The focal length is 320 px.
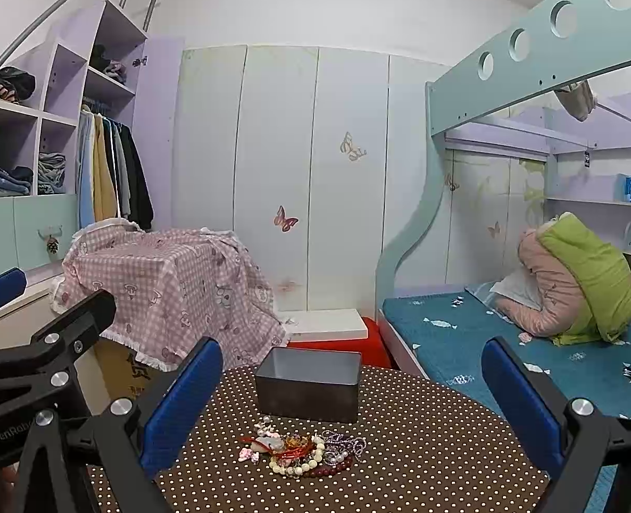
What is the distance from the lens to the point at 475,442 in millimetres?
329

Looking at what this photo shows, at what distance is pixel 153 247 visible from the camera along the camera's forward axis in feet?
3.584

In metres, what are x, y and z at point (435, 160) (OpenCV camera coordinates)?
(0.649, -0.527, 1.618)

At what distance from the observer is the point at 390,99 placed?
5.159ft

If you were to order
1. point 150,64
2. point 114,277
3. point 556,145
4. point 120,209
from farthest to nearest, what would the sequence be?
point 556,145
point 150,64
point 120,209
point 114,277

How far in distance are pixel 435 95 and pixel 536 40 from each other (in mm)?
855

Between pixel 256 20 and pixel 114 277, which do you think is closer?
pixel 114 277

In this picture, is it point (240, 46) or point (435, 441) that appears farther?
point (240, 46)

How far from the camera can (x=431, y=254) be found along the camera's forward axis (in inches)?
68.06

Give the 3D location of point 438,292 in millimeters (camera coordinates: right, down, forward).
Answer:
(711, 213, 1773)

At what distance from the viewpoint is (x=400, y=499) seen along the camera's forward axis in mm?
260

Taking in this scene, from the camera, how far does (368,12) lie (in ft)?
4.835

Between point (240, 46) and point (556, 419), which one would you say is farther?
point (240, 46)

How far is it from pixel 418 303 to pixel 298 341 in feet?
2.211

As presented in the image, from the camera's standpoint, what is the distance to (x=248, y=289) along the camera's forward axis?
1424 millimetres

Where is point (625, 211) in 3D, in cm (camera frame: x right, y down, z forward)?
(153.6, -21.7, 103.0)

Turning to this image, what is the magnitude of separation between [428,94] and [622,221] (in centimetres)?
127.4

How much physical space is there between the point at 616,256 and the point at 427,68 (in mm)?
1429

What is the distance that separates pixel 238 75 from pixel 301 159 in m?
0.601

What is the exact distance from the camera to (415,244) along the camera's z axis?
5.581ft

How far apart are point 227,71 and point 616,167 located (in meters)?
2.193

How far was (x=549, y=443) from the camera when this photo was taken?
0.181 feet

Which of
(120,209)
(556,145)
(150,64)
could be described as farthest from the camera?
(556,145)
